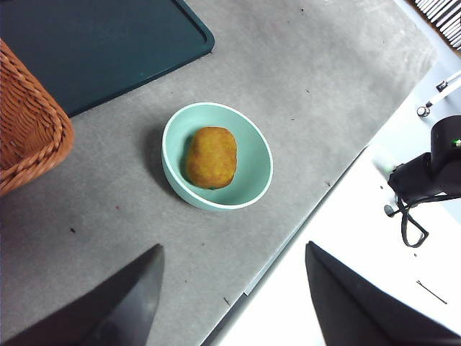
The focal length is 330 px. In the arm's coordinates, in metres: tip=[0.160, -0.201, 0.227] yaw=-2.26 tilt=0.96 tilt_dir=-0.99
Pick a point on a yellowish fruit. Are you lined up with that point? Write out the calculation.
Yellowish fruit: pixel (210, 156)
Going straight down, the gripper lands at: (146, 322)
Error right in the image: about 0.036 m
Error up in the image: about 0.151 m
Image right, in the arm's axes = (cos(yaw), sin(yaw)) = (cos(-2.26), sin(-2.26)) = (-0.636, -0.772)
Image up, in the arm's axes = (-sin(yaw), cos(yaw)) = (0.772, -0.636)
Move = error right * image right + error up * image up = 0.036 * (-0.636, -0.772) + 0.151 * (0.772, -0.636) = (0.094, -0.124) m
Target = tip + move = (0.160, -0.201) + (0.094, -0.124) = (0.254, -0.325) m
Length of the move = sqrt(0.094^2 + (-0.124)^2) = 0.156 m
Lined up (within 0.02 m)? 0.156 >= 0.02, so no
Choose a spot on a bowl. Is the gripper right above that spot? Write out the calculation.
Bowl: pixel (253, 154)
Going straight down, the gripper lands at: (146, 322)
Error right in the image: about 0.091 m
Error up in the image: about 0.175 m
Image right, in the arm's axes = (cos(yaw), sin(yaw)) = (cos(-2.26), sin(-2.26)) = (-0.636, -0.772)
Image up, in the arm's axes = (-sin(yaw), cos(yaw)) = (0.772, -0.636)
Move = error right * image right + error up * image up = 0.091 * (-0.636, -0.772) + 0.175 * (0.772, -0.636) = (0.077, -0.182) m
Target = tip + move = (0.160, -0.201) + (0.077, -0.182) = (0.237, -0.383) m
Length of the move = sqrt(0.077^2 + (-0.182)^2) = 0.198 m
Lined up (within 0.02 m)? 0.198 >= 0.02, so no
